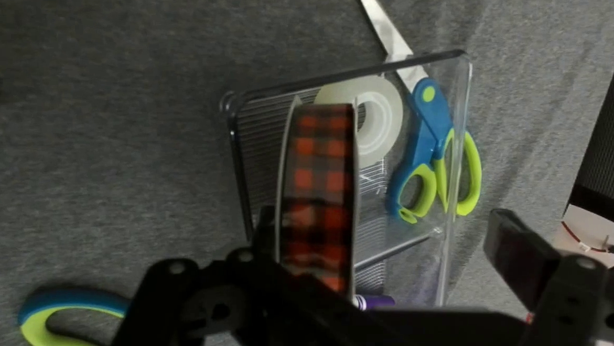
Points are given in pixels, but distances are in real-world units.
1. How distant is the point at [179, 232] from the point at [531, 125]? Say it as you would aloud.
thirty-one centimetres
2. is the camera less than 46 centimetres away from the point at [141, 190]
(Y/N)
Y
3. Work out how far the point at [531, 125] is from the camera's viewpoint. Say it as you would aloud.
thirty-four centimetres
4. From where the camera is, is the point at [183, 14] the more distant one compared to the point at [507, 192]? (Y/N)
N
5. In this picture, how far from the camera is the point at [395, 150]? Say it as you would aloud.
twenty-seven centimetres
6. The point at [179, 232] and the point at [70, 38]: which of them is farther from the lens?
the point at [179, 232]
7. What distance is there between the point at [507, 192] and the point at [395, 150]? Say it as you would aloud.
sixteen centimetres
